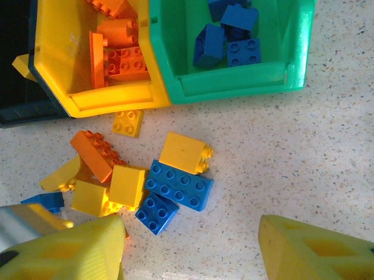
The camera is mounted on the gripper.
* **the yellow bin seen at (55, 52) / point (343, 134) distance:** 29.0cm
* **depth to the yellow bin seen at (55, 52):** 23.1cm
* **point (343, 134) z distance from camera:** 20.7cm
* **depth at point (327, 67):** 21.7cm
